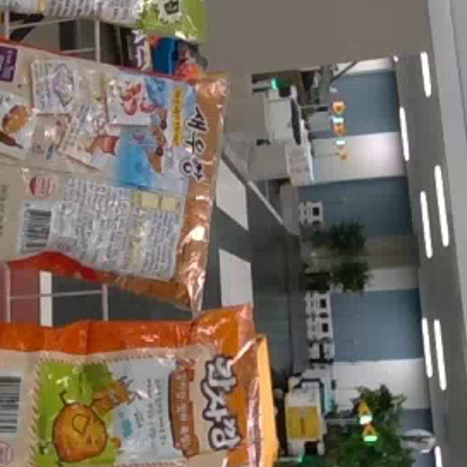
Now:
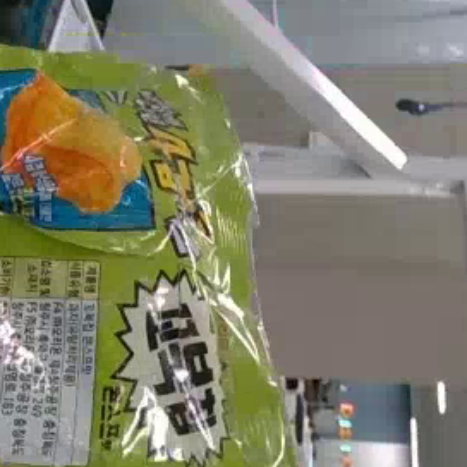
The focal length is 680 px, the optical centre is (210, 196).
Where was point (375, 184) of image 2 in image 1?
out of view
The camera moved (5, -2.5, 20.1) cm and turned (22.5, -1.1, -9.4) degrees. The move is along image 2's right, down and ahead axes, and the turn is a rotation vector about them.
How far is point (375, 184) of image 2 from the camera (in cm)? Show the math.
Same point in image 1: out of view, so can't triangulate
Depth ~ 35.5 cm
